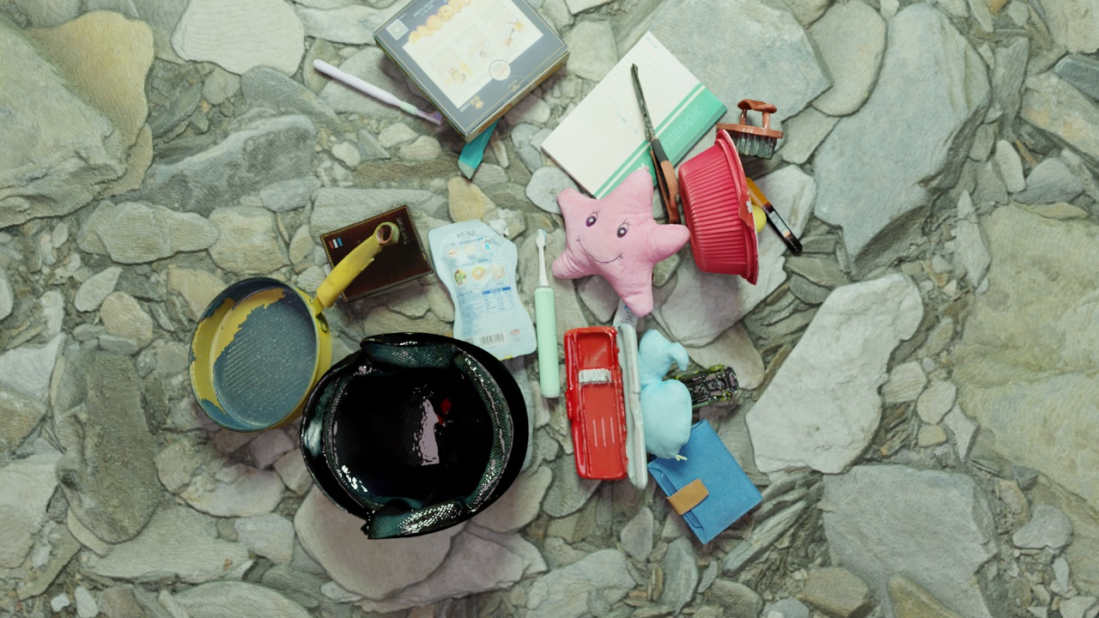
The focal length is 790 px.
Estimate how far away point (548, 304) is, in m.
1.029
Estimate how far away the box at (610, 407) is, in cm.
100.0
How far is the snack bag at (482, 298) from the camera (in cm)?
103.6
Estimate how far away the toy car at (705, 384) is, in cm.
104.1
